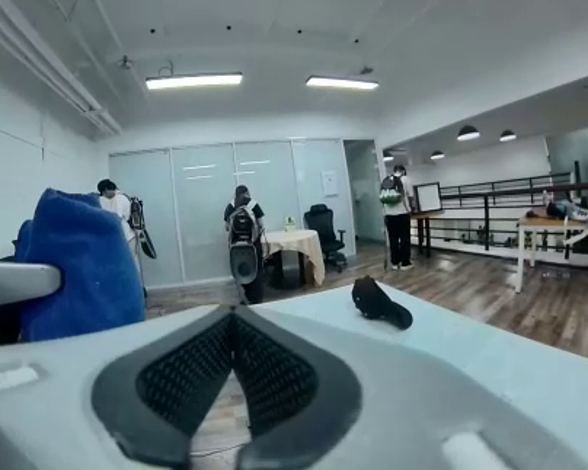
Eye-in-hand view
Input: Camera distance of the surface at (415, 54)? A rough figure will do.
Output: ~10 feet
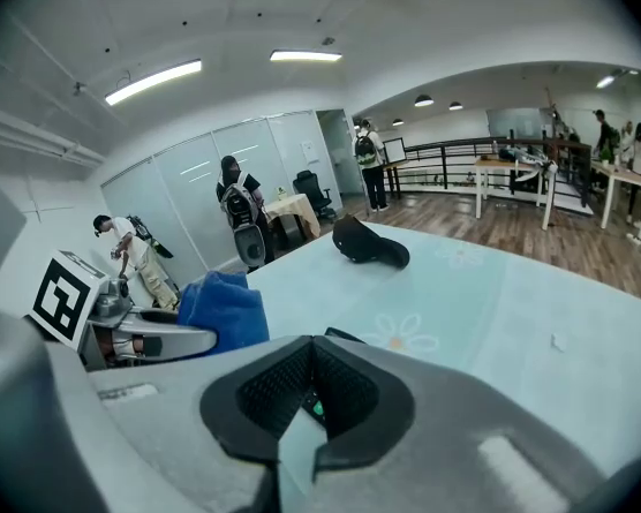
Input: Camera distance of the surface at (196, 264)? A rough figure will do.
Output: ~9 feet
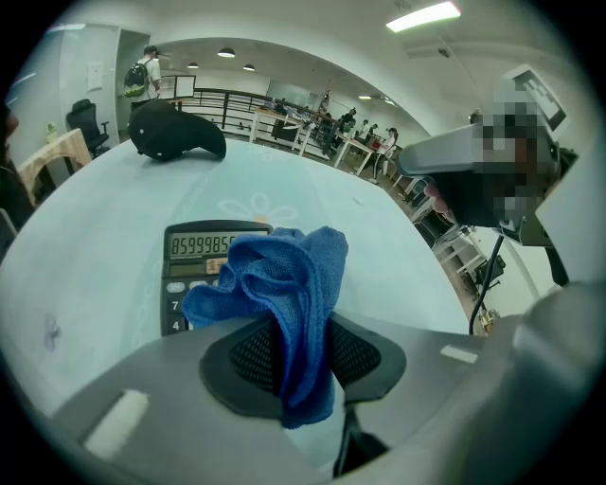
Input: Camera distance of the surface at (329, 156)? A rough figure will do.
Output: ~12 feet
